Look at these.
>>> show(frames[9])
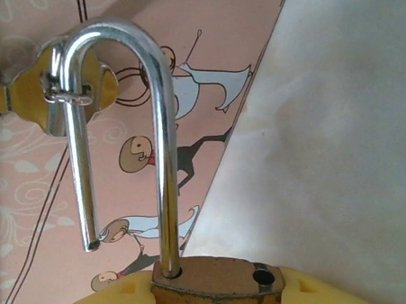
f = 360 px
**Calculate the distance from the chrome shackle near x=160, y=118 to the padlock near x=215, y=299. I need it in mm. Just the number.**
41

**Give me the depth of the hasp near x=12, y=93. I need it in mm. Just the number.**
79

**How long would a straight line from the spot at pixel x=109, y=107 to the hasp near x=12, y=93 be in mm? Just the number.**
26

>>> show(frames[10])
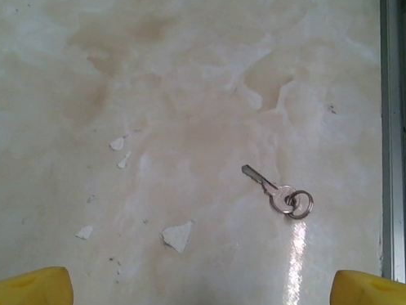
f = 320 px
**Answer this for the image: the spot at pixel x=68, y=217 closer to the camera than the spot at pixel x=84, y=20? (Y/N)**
Y

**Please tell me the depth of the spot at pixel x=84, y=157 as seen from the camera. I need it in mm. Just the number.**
160

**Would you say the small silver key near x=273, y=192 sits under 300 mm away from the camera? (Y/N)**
Y

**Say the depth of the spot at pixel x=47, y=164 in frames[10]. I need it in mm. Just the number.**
157

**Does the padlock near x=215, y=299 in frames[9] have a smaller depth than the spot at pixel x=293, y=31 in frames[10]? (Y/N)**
Y

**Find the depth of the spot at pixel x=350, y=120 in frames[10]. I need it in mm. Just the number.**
193

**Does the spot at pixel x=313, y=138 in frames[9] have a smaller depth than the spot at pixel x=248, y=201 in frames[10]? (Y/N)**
Y

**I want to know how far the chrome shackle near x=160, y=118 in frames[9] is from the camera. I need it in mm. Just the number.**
77

